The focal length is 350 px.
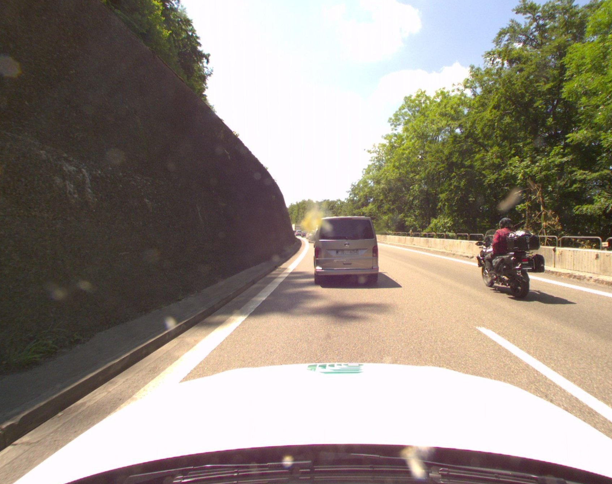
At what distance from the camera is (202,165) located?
11837 millimetres

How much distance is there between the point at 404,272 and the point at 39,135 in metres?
10.8

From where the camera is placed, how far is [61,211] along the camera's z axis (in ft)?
16.9

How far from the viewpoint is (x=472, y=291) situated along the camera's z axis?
834cm

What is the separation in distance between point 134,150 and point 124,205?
162 centimetres

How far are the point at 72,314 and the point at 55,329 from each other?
14.2 inches

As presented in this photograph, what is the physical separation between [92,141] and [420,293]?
743 centimetres

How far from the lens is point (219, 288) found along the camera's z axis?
9206 millimetres

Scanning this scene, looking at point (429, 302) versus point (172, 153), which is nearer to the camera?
point (429, 302)

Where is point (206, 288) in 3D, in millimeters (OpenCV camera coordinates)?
(-2453, 1148, 9079)

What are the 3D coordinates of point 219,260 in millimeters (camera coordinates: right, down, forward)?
(-2532, 528, 10662)

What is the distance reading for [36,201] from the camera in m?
4.76

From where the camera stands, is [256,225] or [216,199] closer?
[216,199]

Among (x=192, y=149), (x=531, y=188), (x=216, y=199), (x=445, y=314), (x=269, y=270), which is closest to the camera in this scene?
(x=445, y=314)

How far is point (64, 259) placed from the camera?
4908 millimetres

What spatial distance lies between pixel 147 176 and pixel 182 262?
2005 mm

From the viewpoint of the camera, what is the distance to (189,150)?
36.2ft

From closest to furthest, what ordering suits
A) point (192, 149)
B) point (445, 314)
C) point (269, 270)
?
point (445, 314) → point (192, 149) → point (269, 270)

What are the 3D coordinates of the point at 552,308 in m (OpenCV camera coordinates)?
(4.73, 1.25, 6.43)

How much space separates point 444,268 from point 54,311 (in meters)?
12.5

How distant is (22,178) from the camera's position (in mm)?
4675

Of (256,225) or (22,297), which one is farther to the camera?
(256,225)

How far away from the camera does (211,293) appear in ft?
28.3
